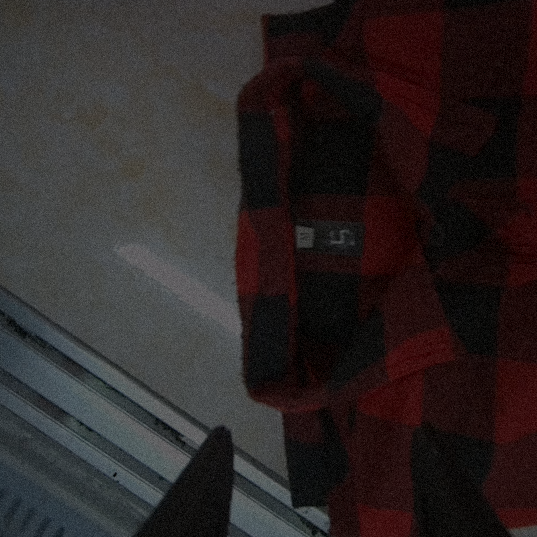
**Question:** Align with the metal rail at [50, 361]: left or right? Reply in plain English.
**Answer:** Left, judging by the image.

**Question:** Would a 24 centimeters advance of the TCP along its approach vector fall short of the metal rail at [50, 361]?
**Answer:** no

